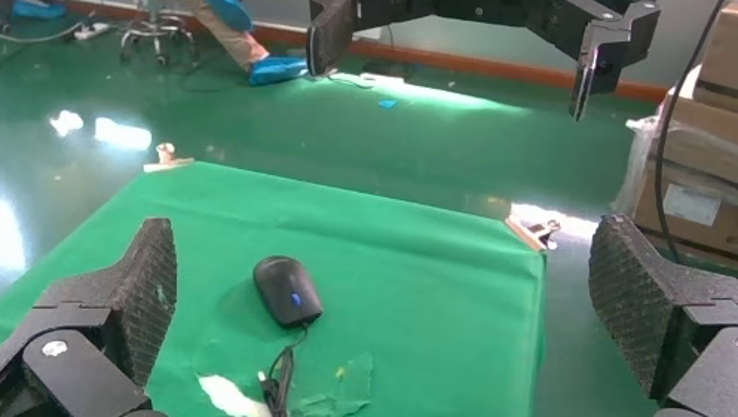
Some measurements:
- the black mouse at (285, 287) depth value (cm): 69.0
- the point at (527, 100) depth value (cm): 272.7
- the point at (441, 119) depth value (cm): 252.7
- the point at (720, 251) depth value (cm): 188.5
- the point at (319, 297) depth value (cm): 72.9
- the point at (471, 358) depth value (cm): 66.6
